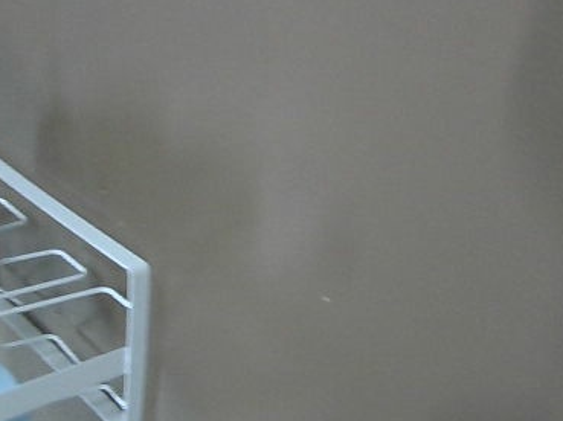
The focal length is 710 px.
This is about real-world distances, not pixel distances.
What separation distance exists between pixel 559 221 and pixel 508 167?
2.7 centimetres

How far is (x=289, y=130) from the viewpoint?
331mm

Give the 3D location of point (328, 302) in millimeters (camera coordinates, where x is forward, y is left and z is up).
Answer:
(334, -23, -44)

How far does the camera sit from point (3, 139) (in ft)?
1.808

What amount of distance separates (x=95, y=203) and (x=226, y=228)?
134 millimetres

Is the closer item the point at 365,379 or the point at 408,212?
the point at 408,212

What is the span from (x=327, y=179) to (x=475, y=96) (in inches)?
3.30

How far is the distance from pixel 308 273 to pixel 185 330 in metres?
0.120

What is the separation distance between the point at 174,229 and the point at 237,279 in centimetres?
5.7

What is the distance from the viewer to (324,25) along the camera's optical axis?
303 mm

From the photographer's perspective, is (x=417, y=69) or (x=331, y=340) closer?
(x=417, y=69)

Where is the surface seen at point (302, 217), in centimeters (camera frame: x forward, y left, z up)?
(33.5, -1.0, -0.3)

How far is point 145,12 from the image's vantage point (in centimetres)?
39.0

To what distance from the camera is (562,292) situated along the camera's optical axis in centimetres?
24.8

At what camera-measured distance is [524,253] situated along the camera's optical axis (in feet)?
0.841

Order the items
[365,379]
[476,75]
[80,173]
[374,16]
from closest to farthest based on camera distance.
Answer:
[476,75] → [374,16] → [365,379] → [80,173]

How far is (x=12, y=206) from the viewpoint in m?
0.551

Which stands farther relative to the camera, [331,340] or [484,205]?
[331,340]

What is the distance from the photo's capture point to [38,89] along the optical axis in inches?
19.46

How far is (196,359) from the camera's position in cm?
42.5

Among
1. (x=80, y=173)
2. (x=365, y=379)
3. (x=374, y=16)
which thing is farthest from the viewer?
(x=80, y=173)

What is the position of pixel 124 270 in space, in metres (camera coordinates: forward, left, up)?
(0.460, 0.102, -0.039)
